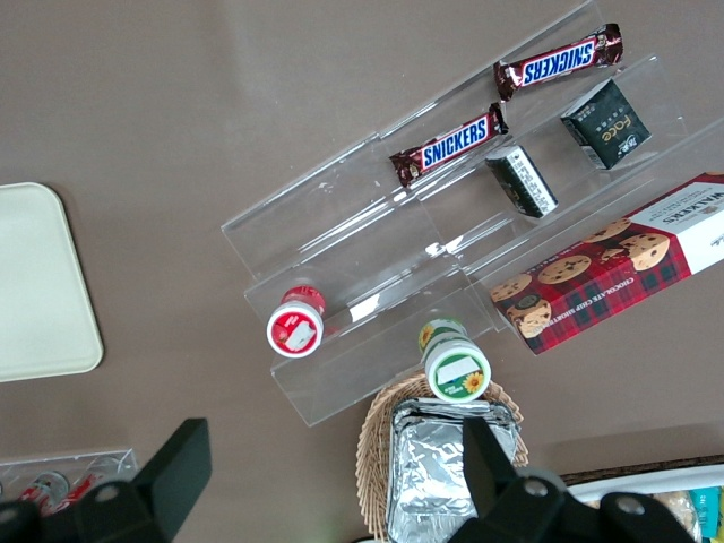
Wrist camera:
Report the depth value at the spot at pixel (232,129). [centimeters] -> 54.5 centimeters.
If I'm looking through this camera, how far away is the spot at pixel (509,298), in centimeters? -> 45.0 centimeters.
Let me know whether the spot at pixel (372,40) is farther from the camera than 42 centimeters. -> Yes.
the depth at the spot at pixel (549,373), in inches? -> 24.6 inches.
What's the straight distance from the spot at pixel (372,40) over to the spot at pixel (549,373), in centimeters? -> 49.0 centimeters.
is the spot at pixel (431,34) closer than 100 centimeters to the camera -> Yes.
